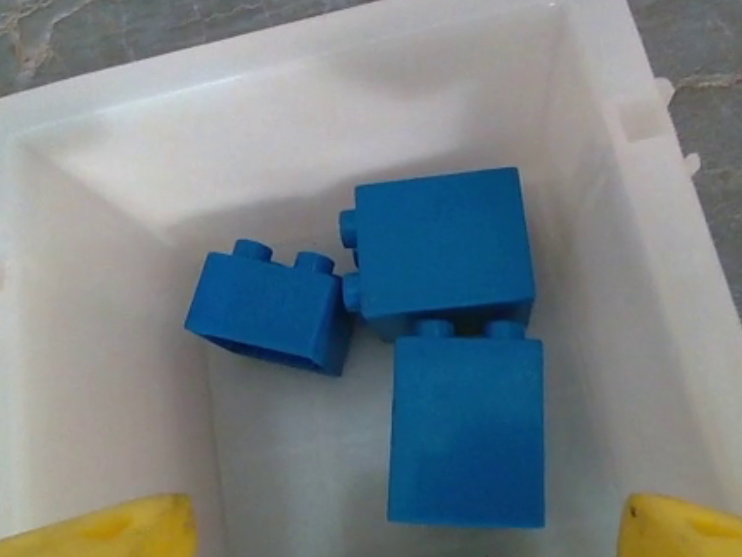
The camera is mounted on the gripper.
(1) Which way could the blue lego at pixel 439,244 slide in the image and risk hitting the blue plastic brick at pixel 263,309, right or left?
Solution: left
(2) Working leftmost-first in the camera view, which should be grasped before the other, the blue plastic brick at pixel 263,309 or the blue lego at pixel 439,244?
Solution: the blue plastic brick
